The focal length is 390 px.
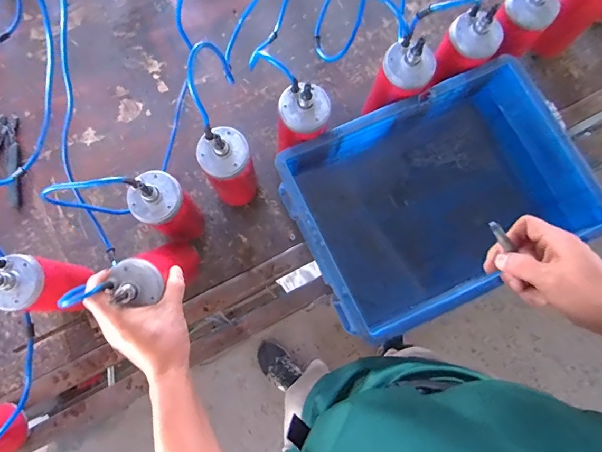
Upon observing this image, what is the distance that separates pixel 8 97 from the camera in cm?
69.6

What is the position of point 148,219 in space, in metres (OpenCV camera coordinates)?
(-0.208, -0.008, 0.509)

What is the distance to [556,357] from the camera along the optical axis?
1422 millimetres

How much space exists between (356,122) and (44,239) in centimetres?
57.6

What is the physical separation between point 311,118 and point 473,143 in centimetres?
32.7

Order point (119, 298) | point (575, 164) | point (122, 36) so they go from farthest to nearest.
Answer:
1. point (122, 36)
2. point (575, 164)
3. point (119, 298)

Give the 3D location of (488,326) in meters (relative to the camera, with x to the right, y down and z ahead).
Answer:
(0.667, 0.361, 1.449)

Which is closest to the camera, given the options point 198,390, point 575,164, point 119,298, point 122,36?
point 119,298

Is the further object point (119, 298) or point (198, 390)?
point (198, 390)

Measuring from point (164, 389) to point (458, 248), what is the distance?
573 mm

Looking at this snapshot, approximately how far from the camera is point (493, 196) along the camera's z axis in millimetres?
711

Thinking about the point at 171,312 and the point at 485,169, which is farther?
the point at 485,169

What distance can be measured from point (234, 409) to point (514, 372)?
969mm

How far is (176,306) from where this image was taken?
471 millimetres

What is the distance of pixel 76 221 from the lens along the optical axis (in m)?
0.67

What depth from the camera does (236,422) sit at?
1310 mm

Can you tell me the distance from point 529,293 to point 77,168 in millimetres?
724

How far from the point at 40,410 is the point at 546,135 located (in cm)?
136.6

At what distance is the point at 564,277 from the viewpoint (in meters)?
0.41

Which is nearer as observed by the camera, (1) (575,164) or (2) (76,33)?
(1) (575,164)

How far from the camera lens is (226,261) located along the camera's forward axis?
0.67 metres

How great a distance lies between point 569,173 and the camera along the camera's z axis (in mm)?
605

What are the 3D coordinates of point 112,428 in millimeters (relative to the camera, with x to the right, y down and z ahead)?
(-664, 711, 1310)
